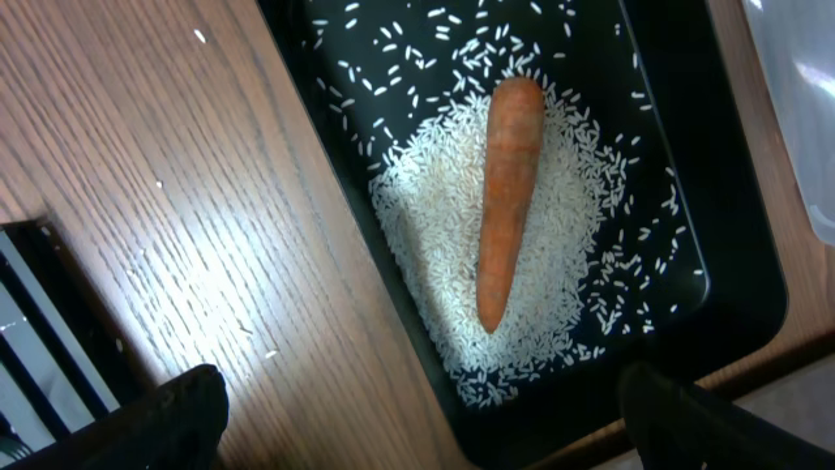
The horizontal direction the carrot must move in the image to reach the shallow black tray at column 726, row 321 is right.
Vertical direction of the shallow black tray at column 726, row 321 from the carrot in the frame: down
